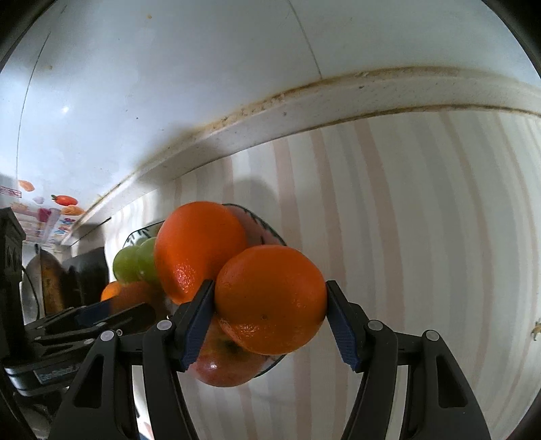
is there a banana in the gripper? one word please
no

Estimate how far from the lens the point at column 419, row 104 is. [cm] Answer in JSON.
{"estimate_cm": 13.3}

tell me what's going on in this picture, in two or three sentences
a black gripper has its fingers around a round orange fruit, right by a dish with more fruit in it. the surface underneath has pale stripes, and there's a big smooth greyish area with a curved edge across the top.

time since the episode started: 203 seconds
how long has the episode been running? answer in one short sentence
it's been running for 203 seconds.

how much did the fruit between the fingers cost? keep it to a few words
can't tell from a photo

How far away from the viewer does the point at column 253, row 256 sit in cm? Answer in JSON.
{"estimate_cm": 10.3}

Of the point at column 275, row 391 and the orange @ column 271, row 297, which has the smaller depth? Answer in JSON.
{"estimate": "orange @ column 271, row 297"}

